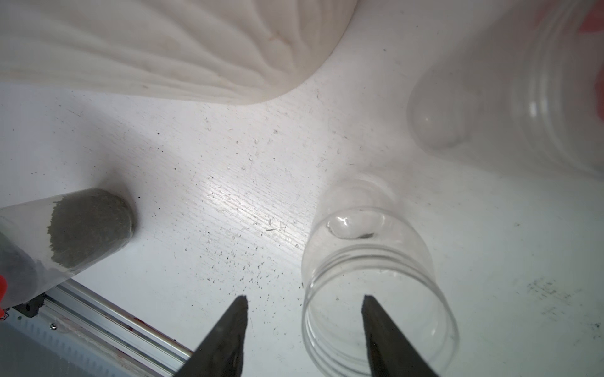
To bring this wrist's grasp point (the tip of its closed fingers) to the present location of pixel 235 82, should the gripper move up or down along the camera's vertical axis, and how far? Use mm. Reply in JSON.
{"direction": "up", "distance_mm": 101}

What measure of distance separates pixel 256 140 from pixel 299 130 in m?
0.04

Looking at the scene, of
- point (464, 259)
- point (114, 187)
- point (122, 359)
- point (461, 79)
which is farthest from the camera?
point (122, 359)

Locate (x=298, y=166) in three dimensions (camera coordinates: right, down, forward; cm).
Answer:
(-0.4, -1.8, 20.7)

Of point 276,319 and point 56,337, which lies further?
point 56,337

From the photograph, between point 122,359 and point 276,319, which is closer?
point 276,319

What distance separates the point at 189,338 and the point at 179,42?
33.5cm

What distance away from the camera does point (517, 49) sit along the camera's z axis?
0.531 feet

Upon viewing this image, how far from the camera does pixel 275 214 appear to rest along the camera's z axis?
223 mm

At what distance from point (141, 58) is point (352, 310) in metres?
0.13

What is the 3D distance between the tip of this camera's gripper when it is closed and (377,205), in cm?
13.4

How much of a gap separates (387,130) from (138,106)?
24.9 centimetres

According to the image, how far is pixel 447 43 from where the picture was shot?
0.550 feet

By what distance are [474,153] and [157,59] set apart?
22.4 centimetres

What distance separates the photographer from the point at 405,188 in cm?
19.7

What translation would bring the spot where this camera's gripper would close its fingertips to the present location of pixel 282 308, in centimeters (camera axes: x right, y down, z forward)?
(-2.5, 8.2, 15.2)

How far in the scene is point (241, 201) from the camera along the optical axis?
0.23 meters

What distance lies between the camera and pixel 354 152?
197 millimetres

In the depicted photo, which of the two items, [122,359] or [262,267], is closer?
[262,267]

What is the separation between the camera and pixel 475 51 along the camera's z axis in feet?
0.55

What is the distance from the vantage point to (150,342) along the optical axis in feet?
0.97

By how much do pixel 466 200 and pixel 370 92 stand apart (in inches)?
4.90

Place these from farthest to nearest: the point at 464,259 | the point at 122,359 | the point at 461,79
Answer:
the point at 122,359 → the point at 464,259 → the point at 461,79

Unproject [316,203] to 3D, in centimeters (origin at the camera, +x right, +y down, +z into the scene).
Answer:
(1.4, 1.6, 21.3)

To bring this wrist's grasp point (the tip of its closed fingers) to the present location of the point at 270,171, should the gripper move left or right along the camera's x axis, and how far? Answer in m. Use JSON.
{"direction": "left", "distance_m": 0.034}

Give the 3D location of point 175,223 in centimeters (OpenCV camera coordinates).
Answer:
(-14.8, 4.0, 24.4)

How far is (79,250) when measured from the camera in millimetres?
192
